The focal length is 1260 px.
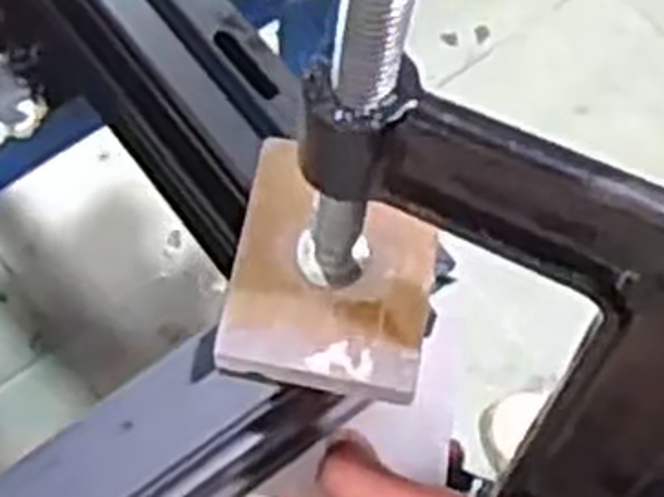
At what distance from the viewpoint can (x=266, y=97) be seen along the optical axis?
0.434m

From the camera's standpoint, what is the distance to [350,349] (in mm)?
382

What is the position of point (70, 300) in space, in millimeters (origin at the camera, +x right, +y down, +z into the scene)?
(-287, 58, 1374)

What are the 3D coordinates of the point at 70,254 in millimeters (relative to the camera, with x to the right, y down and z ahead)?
(-287, 7, 1372)

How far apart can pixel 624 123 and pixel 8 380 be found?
2.510 ft

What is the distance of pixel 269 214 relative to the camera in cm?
40.3

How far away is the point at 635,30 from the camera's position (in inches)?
60.72

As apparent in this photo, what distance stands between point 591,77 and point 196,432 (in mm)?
1209

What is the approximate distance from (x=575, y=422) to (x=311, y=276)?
3.70 inches

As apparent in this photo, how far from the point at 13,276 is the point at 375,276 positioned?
1.033 m

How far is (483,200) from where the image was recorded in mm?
327

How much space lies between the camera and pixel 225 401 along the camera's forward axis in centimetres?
39.3

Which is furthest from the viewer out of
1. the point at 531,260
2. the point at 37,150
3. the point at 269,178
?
the point at 37,150

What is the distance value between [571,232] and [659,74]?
4.113 feet

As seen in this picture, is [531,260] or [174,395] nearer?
[531,260]

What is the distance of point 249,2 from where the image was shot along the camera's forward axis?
2.035 feet

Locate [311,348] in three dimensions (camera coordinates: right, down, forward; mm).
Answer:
(-6, 30, 382)

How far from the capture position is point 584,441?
411 millimetres

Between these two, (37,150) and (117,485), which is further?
(37,150)

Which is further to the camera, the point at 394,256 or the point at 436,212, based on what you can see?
the point at 394,256

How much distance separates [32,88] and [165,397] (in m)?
0.218

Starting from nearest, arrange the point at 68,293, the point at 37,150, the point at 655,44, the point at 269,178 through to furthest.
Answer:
the point at 269,178, the point at 37,150, the point at 68,293, the point at 655,44

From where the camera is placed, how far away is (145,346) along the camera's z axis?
136.2cm
